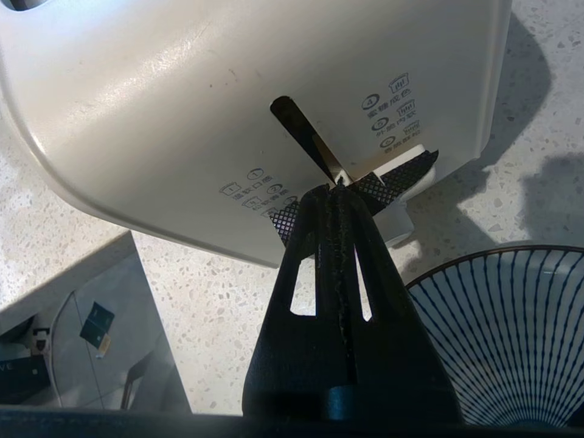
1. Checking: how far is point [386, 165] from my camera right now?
0.124 m.
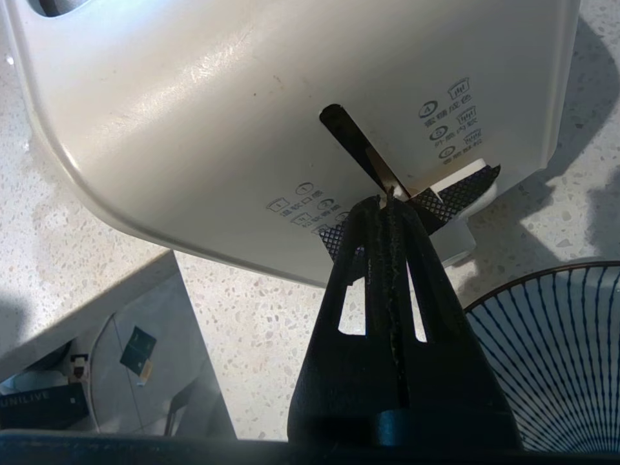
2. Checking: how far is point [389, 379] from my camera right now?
0.073 m.
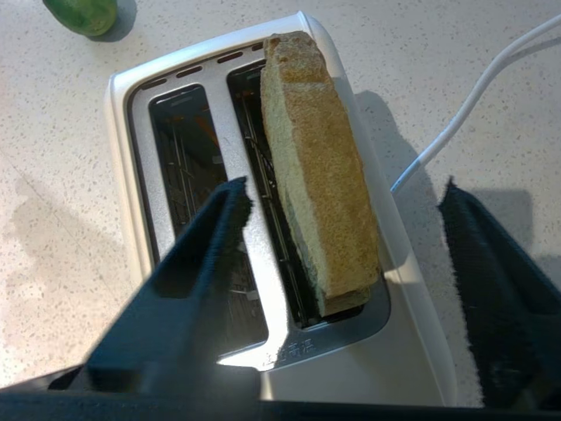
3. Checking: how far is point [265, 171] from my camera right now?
0.184 m.
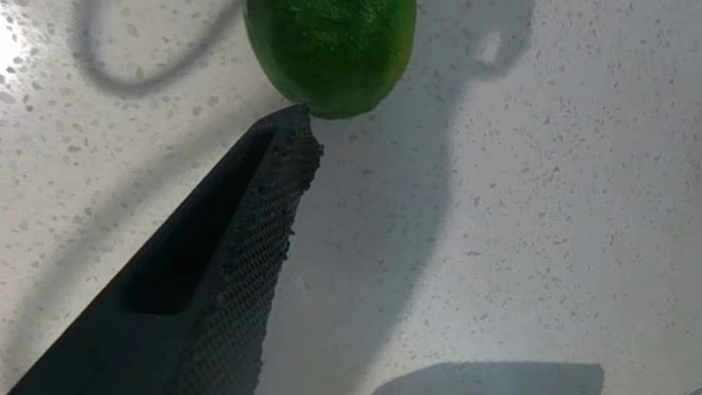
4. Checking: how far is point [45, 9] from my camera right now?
0.261 m.
